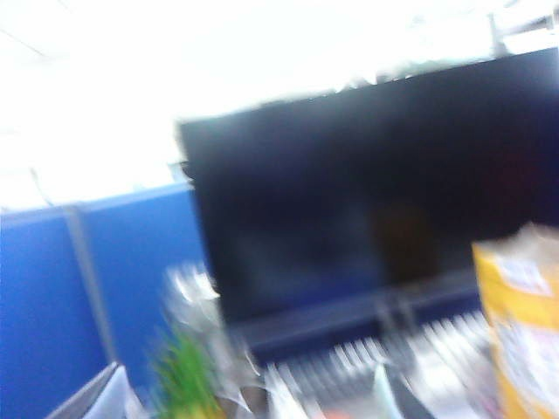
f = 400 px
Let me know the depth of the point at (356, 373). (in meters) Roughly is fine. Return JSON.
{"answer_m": 0.68}
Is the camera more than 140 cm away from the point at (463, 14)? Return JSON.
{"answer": true}
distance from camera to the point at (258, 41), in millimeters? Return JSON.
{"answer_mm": 2856}
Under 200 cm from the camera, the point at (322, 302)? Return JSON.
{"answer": true}
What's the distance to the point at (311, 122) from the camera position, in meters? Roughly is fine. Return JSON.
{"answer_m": 0.58}
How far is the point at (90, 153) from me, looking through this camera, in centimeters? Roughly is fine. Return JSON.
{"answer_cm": 268}
